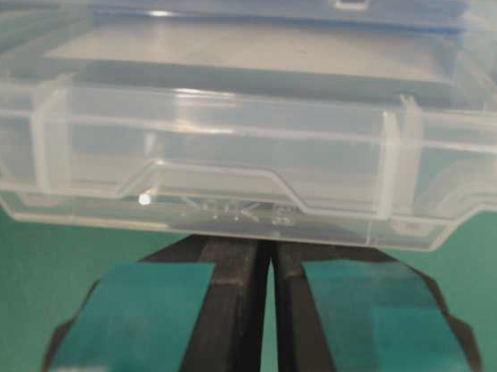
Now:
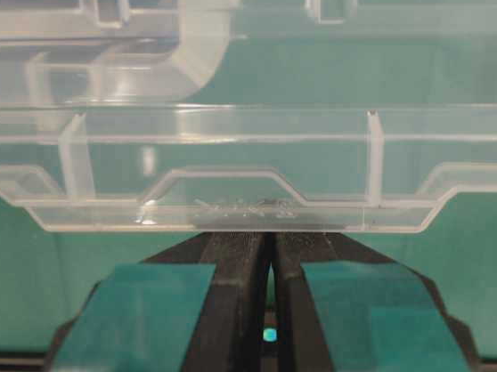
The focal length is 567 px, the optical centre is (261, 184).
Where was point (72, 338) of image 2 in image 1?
on the gripper
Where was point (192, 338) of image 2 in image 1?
on the gripper
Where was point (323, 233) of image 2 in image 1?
moved
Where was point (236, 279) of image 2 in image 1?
on the gripper
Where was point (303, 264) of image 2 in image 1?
on the gripper
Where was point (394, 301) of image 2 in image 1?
on the gripper
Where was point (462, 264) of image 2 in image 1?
out of view
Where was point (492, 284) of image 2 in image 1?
out of view
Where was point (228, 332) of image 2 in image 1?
on the gripper
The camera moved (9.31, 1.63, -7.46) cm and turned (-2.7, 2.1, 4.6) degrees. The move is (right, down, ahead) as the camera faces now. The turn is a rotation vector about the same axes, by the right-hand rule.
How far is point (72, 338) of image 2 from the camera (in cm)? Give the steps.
In image 1: it moves with the camera, so can't triangulate
Estimated depth ≈ 7.2 cm
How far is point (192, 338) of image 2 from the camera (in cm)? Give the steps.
In image 1: it moves with the camera, so can't triangulate
Estimated depth ≈ 7.3 cm
